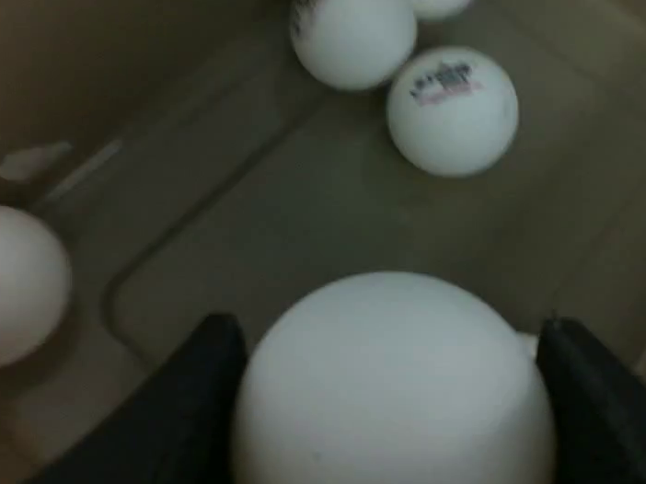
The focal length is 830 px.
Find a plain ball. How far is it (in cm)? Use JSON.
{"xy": [395, 397], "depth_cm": 9.6}
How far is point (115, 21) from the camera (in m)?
0.211
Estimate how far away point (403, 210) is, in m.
0.260
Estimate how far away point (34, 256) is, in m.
0.190
